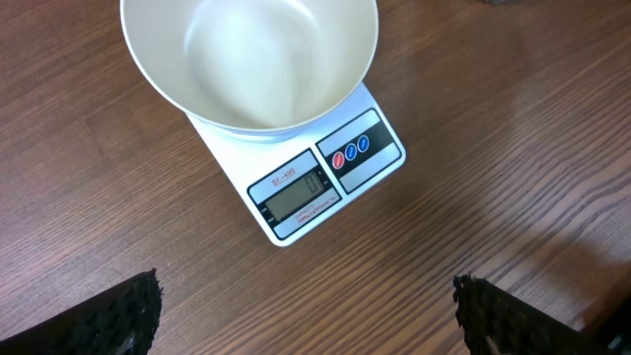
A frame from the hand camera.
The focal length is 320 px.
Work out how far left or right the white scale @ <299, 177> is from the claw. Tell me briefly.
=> Approximately 0.6 in to the left.
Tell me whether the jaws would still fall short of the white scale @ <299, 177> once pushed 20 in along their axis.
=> No
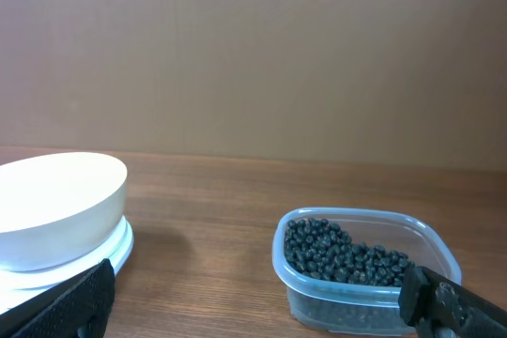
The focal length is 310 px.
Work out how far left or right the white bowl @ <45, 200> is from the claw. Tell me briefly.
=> Approximately 10.6 in to the left.
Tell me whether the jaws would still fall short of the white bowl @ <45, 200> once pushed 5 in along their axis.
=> Yes
